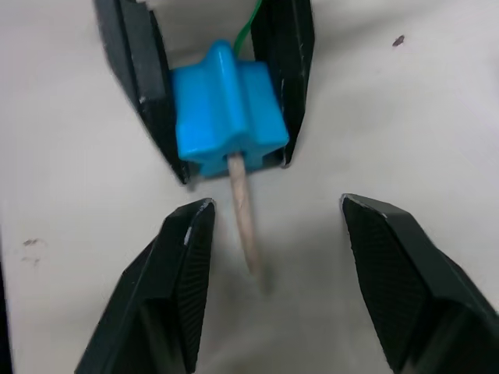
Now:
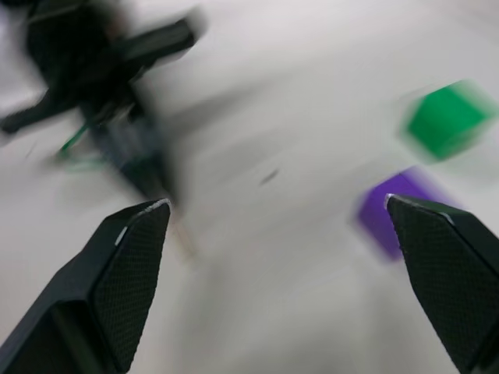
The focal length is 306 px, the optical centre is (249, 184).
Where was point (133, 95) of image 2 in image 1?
out of view
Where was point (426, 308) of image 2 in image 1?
on the gripper
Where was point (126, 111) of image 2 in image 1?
out of view
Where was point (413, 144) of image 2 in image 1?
out of view
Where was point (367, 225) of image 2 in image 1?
out of view
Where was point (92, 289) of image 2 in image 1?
on the gripper
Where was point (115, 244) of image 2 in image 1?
on the gripper
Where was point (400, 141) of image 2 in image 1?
out of view
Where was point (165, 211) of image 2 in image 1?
on the gripper
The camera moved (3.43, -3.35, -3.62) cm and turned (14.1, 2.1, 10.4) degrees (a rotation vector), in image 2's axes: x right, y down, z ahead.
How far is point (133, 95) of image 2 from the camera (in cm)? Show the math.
Same point in image 1: out of view, so can't triangulate
Estimated depth ≈ 16.2 cm
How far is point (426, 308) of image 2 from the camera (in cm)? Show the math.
Same point in image 1: it moves with the camera, so can't triangulate
Estimated depth ≈ 8.1 cm
